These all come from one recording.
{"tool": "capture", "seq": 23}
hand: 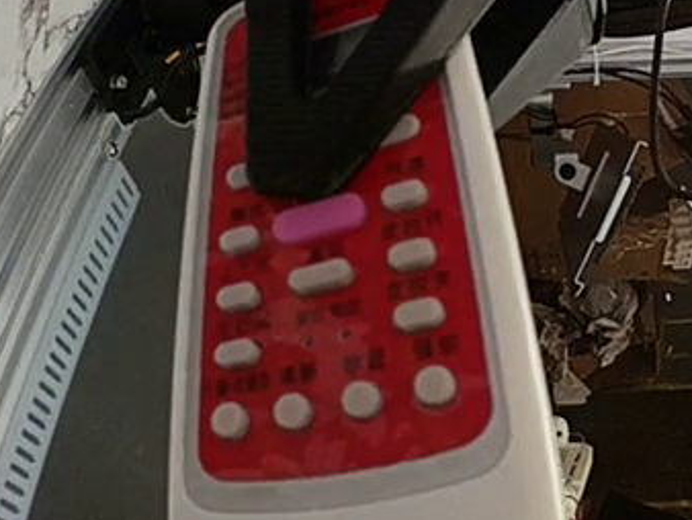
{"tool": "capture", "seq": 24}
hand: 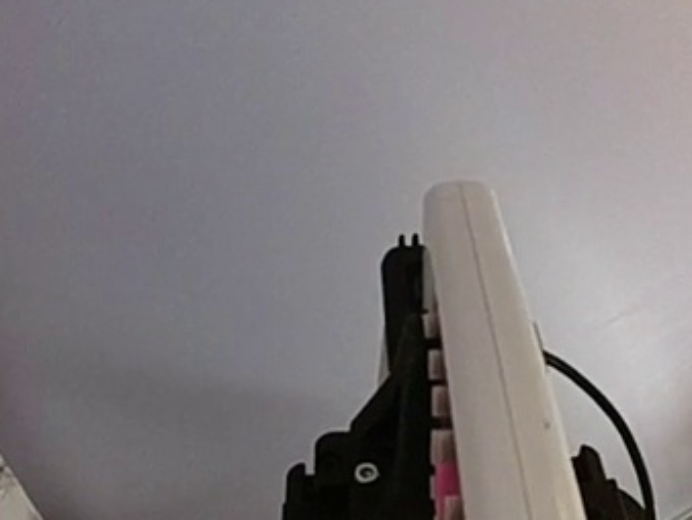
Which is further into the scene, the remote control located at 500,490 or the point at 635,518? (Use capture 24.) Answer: The point at 635,518.
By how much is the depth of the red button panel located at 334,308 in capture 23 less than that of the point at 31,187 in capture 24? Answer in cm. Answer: 58.4 cm.
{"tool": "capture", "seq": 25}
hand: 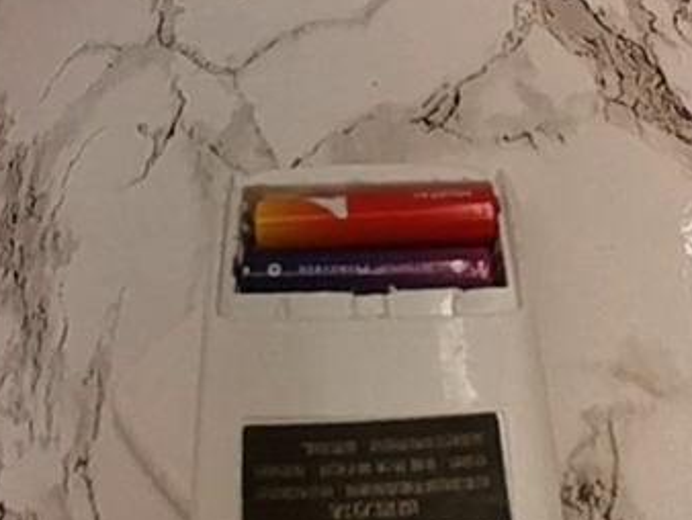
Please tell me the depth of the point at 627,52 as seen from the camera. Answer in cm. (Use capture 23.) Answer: 67.5 cm.
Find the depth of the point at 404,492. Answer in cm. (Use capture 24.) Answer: 14.7 cm.
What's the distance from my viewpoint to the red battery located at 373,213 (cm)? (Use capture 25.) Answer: 11.6 cm.
